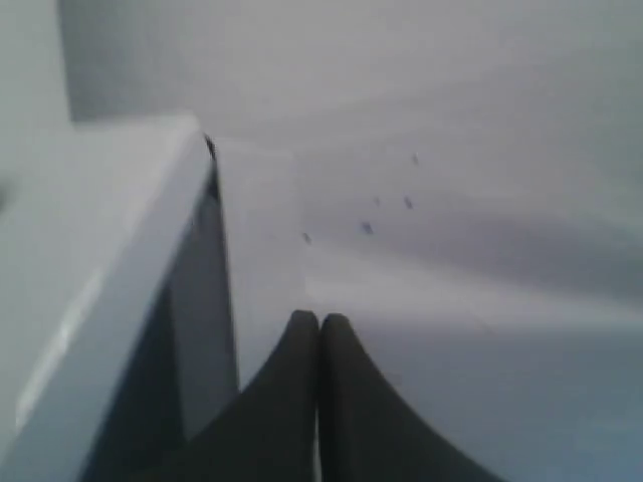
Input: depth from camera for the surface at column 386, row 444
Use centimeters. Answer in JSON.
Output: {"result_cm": 6.7}
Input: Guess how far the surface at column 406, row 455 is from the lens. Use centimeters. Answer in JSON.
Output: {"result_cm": 6.4}
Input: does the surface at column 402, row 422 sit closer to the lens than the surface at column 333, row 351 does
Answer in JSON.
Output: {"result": true}
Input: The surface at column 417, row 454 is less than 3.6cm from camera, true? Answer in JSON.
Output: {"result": false}
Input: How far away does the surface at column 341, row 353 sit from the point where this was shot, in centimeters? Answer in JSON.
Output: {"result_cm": 9.4}
